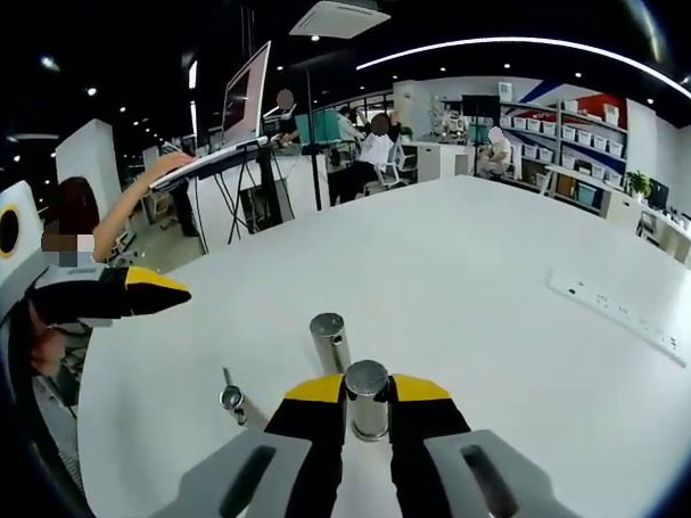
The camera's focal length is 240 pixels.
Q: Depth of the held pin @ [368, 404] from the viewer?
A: 9.9 cm.
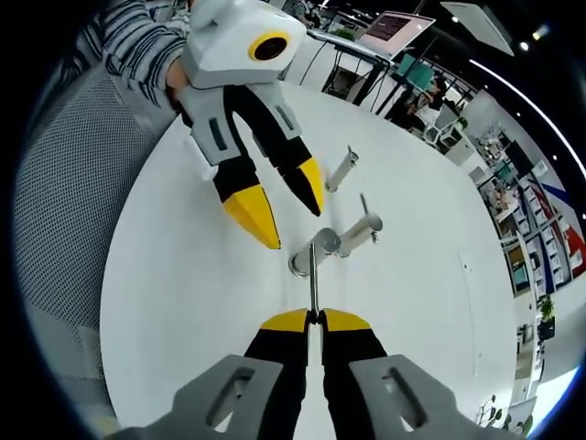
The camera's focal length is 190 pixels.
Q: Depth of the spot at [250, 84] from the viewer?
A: 12.2 cm.
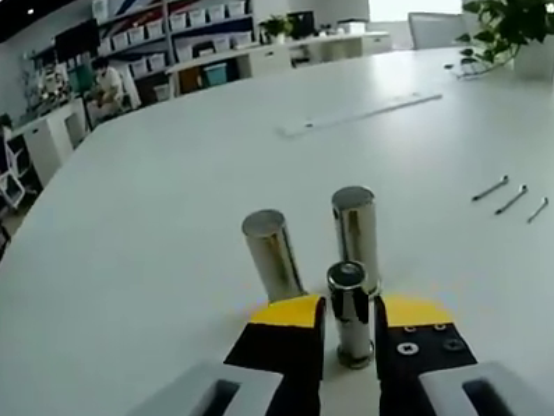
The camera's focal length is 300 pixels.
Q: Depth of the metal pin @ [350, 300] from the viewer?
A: 10.2 cm.
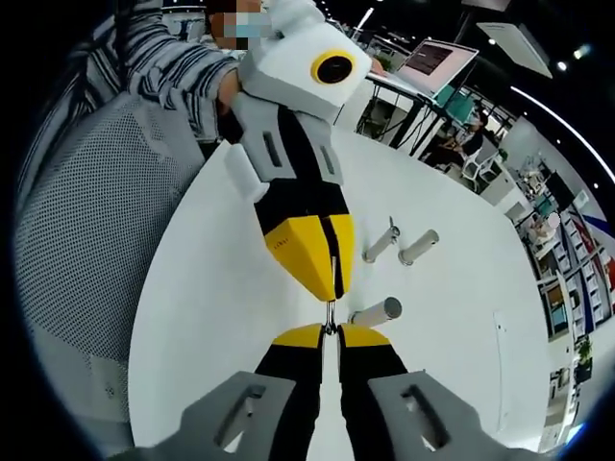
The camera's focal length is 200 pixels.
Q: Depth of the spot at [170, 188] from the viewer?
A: 21.6 cm.
